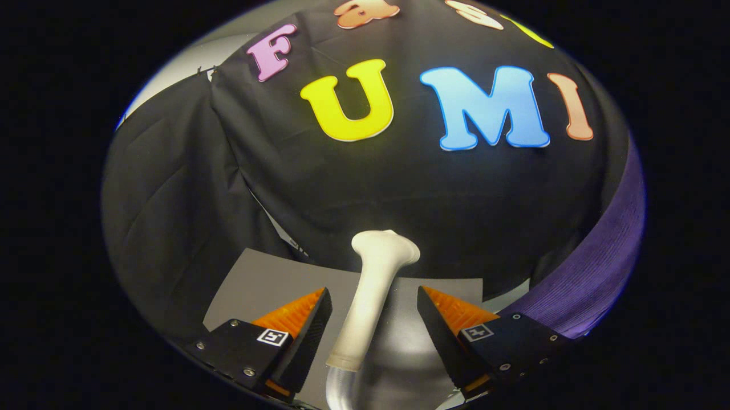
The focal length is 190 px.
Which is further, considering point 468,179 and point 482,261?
point 482,261

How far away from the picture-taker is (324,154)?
23.48 inches

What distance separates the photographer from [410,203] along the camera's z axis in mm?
604

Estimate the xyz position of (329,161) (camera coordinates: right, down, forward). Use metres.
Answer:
(-0.141, -0.202, 0.609)

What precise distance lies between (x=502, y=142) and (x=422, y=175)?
27.6 cm

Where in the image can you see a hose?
[337, 389]

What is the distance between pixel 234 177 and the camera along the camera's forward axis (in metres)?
0.666

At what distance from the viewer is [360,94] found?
441 millimetres

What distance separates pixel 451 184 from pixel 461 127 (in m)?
0.201

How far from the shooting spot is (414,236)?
2.191 ft

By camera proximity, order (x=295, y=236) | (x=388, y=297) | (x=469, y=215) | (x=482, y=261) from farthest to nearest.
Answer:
(x=295, y=236), (x=482, y=261), (x=469, y=215), (x=388, y=297)

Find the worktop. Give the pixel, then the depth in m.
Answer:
(274, 279), 0.293 m

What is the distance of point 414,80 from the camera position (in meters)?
0.369

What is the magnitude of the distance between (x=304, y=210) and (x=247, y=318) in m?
0.586

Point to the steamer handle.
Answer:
(373, 299)

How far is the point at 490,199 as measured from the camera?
0.495m

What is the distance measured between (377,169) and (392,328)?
51.2 cm

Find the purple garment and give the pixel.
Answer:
[599, 262]

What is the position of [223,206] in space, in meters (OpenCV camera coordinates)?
(-0.666, -0.030, 0.650)

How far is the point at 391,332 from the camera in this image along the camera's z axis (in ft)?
0.577

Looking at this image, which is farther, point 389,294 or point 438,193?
point 438,193

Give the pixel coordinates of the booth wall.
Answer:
(171, 228)
